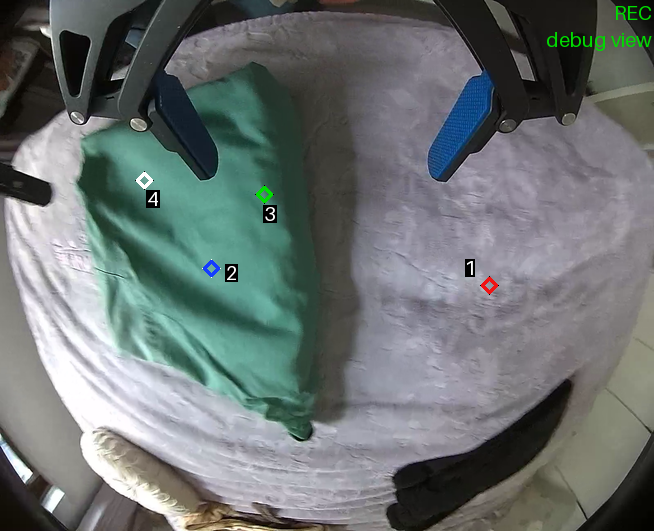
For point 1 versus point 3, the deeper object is point 1.
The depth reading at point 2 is 8.0 in.
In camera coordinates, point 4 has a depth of 6.9 in.
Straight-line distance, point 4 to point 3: 4.6 in.
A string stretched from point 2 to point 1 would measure 10.9 in.
